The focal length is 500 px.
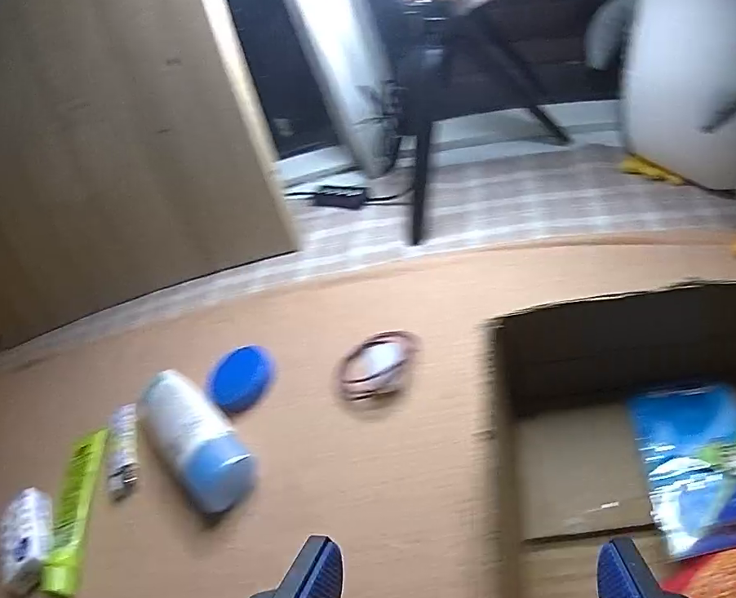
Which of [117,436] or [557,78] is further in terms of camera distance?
[557,78]

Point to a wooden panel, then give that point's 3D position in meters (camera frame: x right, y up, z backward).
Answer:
(82, 151), at (-0.290, 0.163, -0.437)

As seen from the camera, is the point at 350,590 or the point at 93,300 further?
the point at 93,300

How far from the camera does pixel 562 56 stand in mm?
438

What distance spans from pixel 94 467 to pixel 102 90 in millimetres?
330

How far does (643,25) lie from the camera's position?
30.7 centimetres

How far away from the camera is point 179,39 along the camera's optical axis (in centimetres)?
36.4

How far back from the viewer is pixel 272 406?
32.8cm

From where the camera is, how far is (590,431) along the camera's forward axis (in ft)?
0.74

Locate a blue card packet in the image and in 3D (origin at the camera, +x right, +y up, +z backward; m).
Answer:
[706, 469], at (0.143, -0.067, -0.170)

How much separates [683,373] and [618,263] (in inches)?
4.24

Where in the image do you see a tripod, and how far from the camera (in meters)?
(432, 94), 0.360 meters

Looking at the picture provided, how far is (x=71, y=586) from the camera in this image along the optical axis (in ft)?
0.89

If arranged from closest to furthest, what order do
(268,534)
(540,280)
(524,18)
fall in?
(268,534), (540,280), (524,18)

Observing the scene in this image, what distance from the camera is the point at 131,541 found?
293 millimetres

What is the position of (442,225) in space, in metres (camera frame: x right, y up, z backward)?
(0.059, 0.061, -0.409)

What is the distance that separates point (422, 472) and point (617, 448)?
0.10 m

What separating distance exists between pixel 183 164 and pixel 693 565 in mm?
467

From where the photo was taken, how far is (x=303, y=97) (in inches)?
20.07

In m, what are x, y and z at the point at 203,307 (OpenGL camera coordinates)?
(-0.152, -0.003, -0.450)
